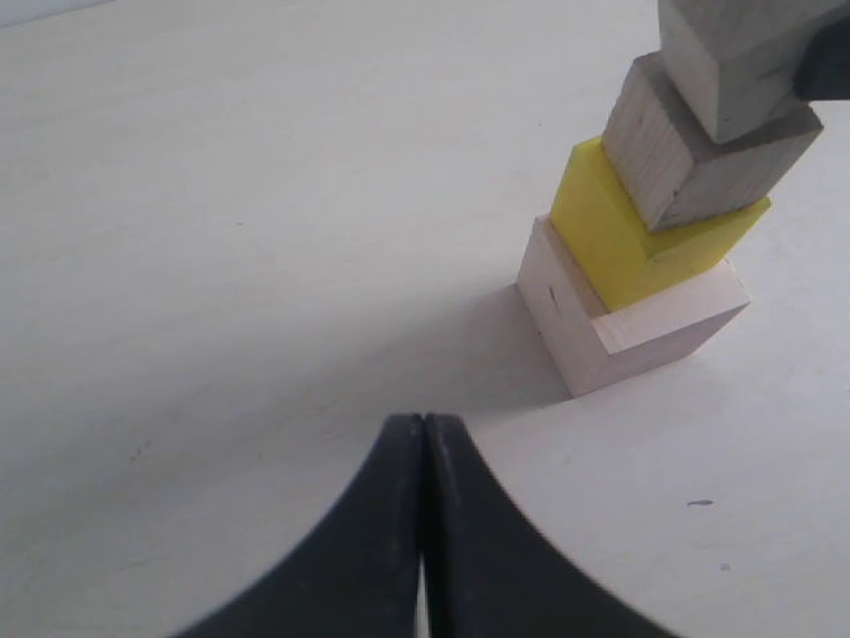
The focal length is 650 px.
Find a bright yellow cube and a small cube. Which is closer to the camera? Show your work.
Bright yellow cube: at (630, 262), depth ≈ 27.7 cm
Small cube: at (683, 178), depth ≈ 23.2 cm
Depths: 23.2 < 27.7
Answer: small cube
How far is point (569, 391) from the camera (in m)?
0.380
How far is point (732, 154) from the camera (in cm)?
22.3
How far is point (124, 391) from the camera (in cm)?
37.9
